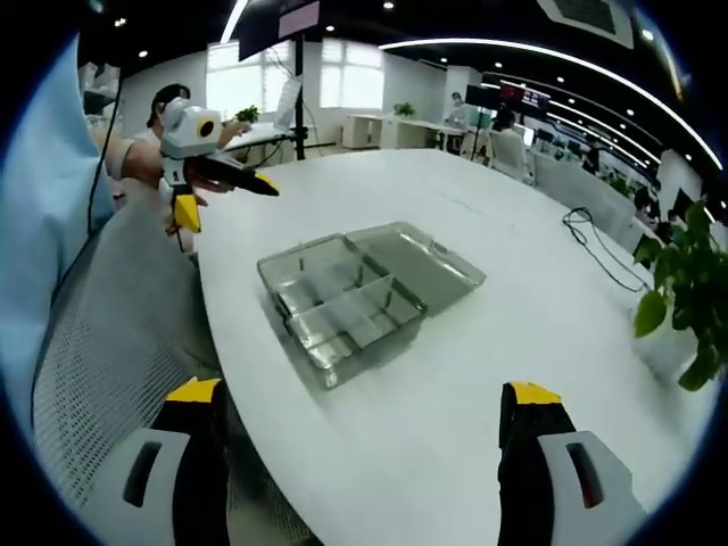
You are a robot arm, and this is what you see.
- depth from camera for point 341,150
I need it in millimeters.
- 4131 millimeters.
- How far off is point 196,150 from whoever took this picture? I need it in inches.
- 8.6 inches.
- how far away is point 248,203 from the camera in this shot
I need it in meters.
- 0.500 meters.
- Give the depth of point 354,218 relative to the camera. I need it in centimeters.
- 44.2 centimeters.
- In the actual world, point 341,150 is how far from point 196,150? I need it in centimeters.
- 453.0 centimeters.
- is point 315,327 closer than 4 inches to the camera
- No.
